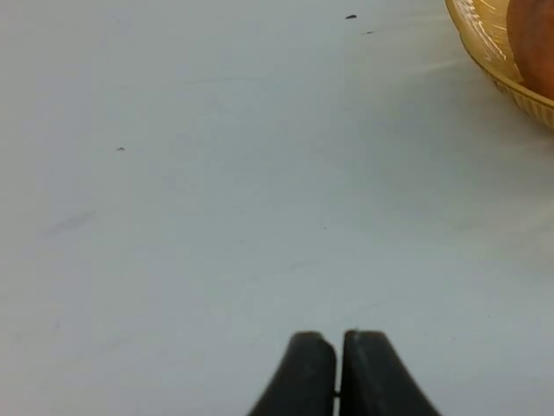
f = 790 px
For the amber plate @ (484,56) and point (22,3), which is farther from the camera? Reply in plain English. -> Comparing the amber plate @ (484,56) with point (22,3), the object at greater depth is point (22,3).
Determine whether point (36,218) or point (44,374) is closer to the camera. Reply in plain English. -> Of point (36,218) and point (44,374), the camera is closer to point (44,374).
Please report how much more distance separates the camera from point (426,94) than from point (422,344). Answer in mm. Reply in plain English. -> Measured from the camera, point (426,94) sits behind point (422,344) by 103 mm.
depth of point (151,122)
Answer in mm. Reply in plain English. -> In camera coordinates, point (151,122) has a depth of 380 mm.
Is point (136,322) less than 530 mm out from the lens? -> yes
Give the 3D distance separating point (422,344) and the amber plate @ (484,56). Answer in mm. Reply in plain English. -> The real-world distance between point (422,344) and the amber plate @ (484,56) is approximately 129 mm.
